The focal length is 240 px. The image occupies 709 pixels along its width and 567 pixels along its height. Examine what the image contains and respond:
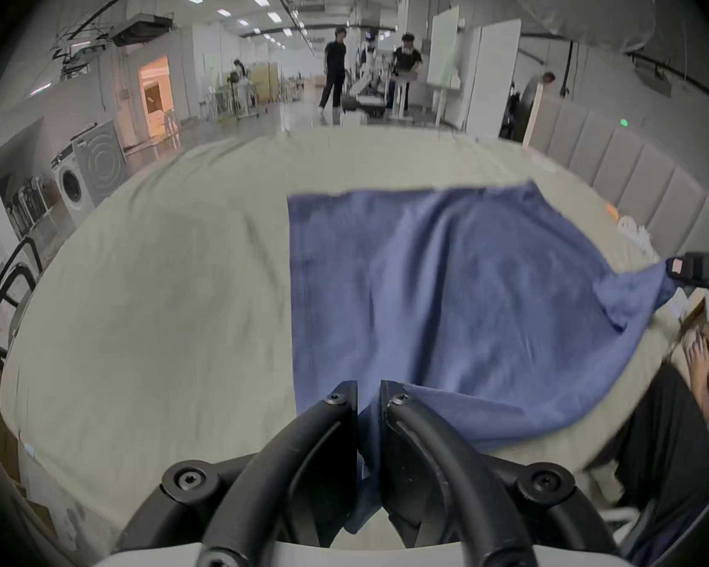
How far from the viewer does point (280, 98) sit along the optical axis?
5104 mm

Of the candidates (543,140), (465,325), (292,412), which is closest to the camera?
(292,412)

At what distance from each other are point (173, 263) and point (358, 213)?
29.4cm

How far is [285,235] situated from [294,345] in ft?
0.565

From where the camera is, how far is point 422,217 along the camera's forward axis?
34.0cm

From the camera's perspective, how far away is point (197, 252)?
305mm

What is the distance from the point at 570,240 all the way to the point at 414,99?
5.407m

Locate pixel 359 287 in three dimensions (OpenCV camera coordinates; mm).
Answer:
(5, 5, 265)

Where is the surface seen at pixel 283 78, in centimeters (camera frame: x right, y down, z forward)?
(-198.4, -546.3, 471.9)

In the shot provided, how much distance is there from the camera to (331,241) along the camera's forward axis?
0.318 m

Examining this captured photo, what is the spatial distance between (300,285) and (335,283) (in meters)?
0.038

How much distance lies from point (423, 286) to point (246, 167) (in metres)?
0.534

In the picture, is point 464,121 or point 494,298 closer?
point 494,298

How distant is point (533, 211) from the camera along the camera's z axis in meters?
0.387

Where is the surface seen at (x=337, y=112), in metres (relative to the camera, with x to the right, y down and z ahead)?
(-0.361, -3.165, 3.716)

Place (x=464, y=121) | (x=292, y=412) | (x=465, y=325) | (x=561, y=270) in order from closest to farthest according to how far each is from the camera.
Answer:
(x=292, y=412) → (x=465, y=325) → (x=561, y=270) → (x=464, y=121)

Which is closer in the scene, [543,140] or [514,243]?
[514,243]

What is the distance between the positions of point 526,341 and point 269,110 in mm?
6020

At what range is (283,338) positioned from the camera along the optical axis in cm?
22.4

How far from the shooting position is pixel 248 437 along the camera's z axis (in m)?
0.161

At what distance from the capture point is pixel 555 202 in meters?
0.484

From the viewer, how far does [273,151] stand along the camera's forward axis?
1.992 ft

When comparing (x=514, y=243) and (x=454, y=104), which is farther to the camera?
(x=454, y=104)
